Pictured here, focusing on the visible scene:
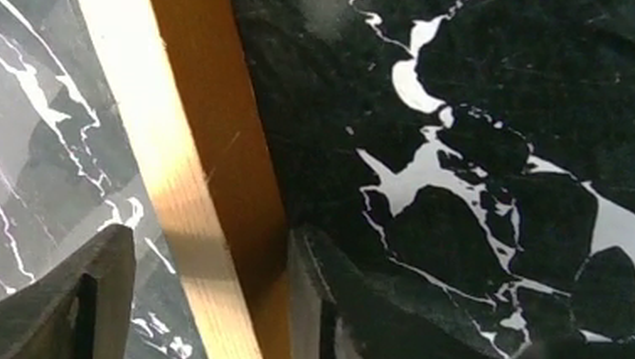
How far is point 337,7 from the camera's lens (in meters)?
0.117

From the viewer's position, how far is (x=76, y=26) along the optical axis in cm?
14.4

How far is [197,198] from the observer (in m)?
0.129

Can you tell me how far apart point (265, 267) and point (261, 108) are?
32 millimetres

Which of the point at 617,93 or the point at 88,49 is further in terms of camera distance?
the point at 88,49

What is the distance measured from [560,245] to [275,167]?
0.053 m

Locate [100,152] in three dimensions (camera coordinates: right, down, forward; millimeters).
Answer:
(-51, -6, 165)

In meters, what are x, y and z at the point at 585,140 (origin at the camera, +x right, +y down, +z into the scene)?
(0.039, -0.006, 0.113)

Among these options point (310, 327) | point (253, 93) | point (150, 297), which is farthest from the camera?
point (150, 297)

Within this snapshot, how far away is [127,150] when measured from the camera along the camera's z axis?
0.161 metres

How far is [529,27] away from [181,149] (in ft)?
0.193

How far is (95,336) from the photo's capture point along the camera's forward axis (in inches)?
4.16

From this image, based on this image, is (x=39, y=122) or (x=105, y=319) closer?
(x=105, y=319)

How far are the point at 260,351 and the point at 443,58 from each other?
2.81 inches

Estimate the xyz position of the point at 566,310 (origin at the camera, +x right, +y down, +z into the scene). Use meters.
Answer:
(0.043, 0.023, 0.134)

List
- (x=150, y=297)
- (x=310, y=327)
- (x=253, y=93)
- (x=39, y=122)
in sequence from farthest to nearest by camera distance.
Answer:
(x=150, y=297) → (x=39, y=122) → (x=253, y=93) → (x=310, y=327)

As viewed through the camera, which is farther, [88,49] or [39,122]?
[39,122]

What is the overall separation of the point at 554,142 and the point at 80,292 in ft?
0.245

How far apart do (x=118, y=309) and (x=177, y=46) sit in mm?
48

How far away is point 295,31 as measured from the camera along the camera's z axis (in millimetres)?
123

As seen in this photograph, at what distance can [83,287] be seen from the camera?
0.343 feet

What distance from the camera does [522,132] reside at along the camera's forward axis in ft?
0.382

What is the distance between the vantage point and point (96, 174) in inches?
6.70
